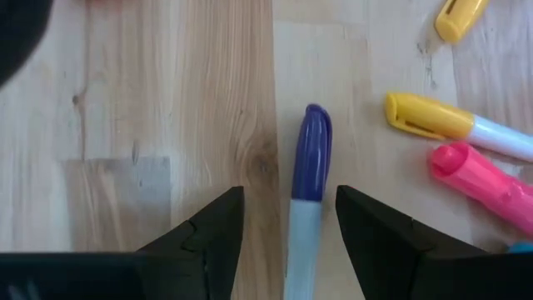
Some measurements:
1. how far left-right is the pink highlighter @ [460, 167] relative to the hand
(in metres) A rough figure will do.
0.07 meters to the right.
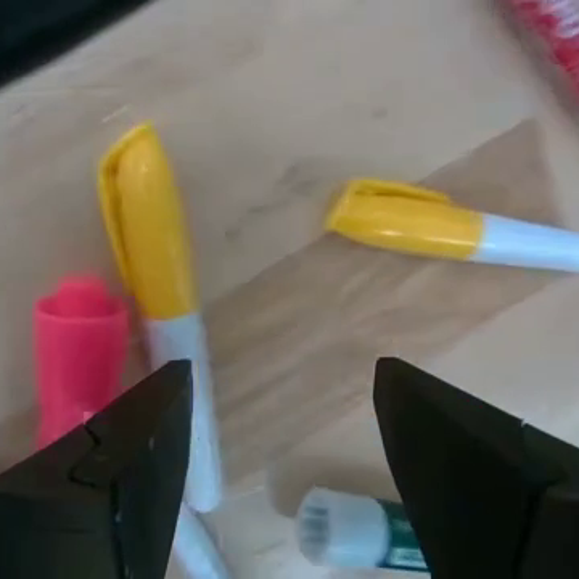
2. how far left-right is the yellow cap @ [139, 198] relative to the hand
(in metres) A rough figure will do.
0.03 meters to the left.
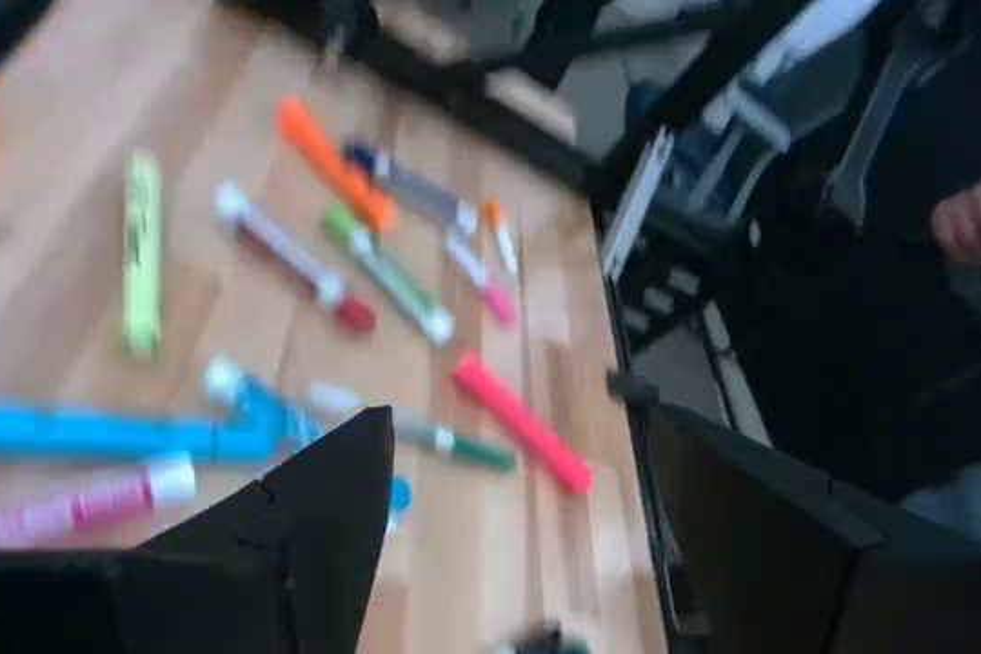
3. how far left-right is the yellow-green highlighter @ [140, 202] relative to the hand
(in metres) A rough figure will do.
0.19 meters to the left.
